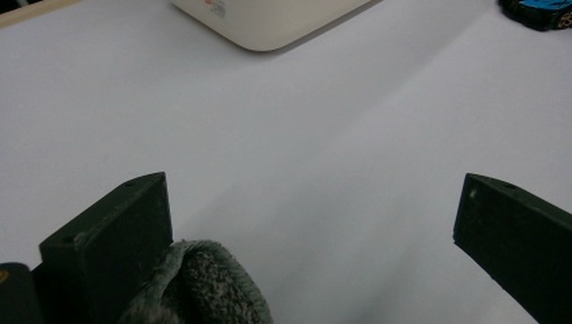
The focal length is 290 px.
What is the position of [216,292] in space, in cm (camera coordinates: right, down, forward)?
(-1.9, 3.6, 8.1)

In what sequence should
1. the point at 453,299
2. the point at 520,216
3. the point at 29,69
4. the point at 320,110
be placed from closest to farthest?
the point at 520,216
the point at 453,299
the point at 320,110
the point at 29,69

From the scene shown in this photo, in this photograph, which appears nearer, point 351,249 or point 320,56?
point 351,249

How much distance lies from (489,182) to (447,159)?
0.341 feet

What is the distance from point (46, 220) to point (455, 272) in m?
0.21

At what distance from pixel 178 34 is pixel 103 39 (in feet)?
0.23

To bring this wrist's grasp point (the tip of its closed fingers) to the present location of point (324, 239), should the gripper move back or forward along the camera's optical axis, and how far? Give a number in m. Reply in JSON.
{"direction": "forward", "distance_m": 0.036}

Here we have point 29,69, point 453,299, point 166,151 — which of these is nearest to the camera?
point 453,299

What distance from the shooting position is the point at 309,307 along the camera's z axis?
0.13 meters

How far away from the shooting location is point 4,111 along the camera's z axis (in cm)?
21.1

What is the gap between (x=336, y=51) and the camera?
24.8 centimetres

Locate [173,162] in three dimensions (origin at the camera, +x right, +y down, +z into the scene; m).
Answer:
(-0.070, 0.000, 0.180)

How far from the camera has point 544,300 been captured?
0.07m

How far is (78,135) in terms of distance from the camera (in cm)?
19.6

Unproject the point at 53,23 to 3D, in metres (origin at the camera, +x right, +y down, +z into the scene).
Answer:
(-0.230, -0.137, 0.287)

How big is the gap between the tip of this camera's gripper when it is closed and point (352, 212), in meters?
0.06

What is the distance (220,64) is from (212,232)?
0.15 meters

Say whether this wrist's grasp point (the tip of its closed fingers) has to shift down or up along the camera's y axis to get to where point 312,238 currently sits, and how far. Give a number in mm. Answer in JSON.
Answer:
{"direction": "down", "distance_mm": 32}

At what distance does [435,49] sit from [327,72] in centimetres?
10.0

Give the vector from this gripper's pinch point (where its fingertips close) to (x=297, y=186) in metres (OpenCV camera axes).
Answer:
(-0.003, 0.007, 0.055)

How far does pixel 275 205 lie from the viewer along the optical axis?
0.16 meters

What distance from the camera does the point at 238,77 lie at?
0.753 ft

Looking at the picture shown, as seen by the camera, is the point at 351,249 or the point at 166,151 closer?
the point at 351,249

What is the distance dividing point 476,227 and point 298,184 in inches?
3.82

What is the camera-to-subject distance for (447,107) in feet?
0.68

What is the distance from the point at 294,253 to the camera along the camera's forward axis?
14.6cm
